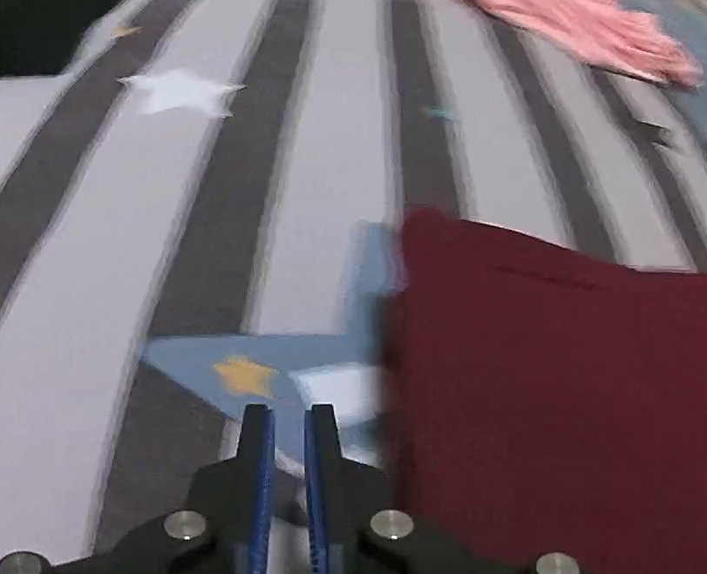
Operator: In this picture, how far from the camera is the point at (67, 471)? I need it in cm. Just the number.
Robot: 15.5
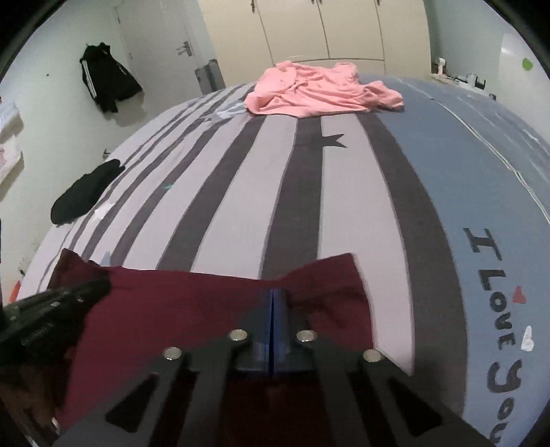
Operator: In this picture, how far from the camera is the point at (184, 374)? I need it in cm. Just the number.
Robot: 5.7
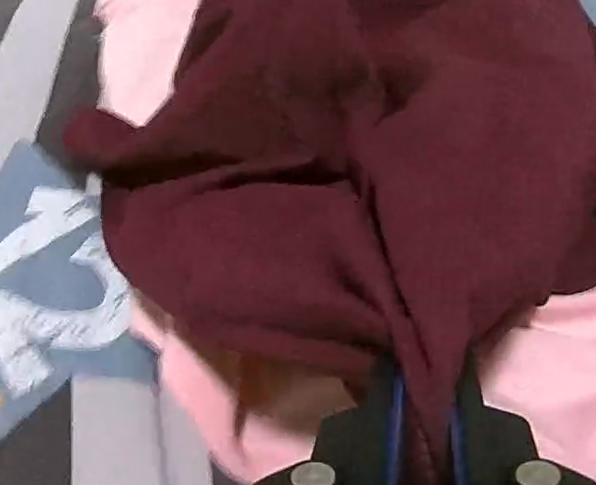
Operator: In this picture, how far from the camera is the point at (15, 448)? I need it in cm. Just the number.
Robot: 20.6
